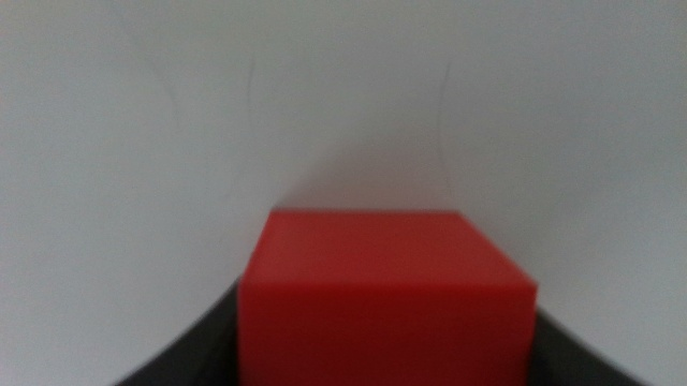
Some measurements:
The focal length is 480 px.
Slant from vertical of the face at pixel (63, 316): 90°
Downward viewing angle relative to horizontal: 77°
